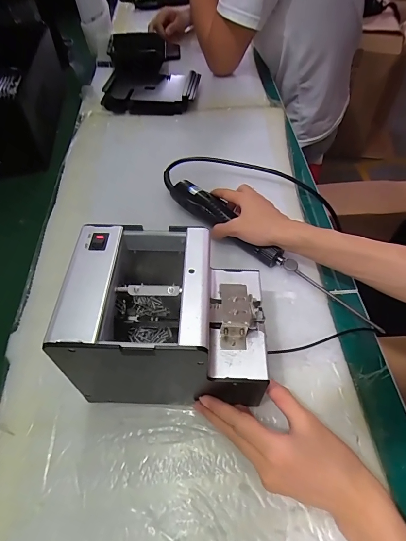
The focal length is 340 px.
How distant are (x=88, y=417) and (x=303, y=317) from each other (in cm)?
27.1

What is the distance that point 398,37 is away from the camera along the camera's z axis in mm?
1373

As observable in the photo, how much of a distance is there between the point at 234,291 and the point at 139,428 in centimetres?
17.2

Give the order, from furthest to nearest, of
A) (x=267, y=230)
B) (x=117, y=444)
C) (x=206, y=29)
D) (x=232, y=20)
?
(x=206, y=29), (x=232, y=20), (x=267, y=230), (x=117, y=444)

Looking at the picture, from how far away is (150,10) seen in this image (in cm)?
113.6

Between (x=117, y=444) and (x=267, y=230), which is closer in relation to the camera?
(x=117, y=444)

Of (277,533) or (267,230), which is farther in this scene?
(267,230)

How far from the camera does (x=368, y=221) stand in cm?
100.7

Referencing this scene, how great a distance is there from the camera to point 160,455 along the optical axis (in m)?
0.332

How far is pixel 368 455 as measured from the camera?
330 millimetres

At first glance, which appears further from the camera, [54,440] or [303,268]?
[303,268]

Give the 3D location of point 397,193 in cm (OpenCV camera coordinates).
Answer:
(64.4, -25.5, 112.1)

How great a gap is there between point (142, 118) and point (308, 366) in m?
0.592

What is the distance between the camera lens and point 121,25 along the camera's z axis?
1.221 m

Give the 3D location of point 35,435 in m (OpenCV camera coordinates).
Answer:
(-0.170, 0.168, 0.344)

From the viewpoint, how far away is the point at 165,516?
302mm

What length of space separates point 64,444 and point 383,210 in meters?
1.187

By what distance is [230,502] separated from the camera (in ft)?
1.012

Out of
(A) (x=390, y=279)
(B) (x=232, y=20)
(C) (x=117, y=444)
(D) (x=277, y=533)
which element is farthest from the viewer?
(B) (x=232, y=20)

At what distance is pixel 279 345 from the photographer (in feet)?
1.305

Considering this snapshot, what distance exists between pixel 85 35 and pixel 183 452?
38.16 inches

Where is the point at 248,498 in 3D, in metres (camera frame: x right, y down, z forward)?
(0.042, 0.209, 0.310)

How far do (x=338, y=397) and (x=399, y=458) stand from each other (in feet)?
0.249
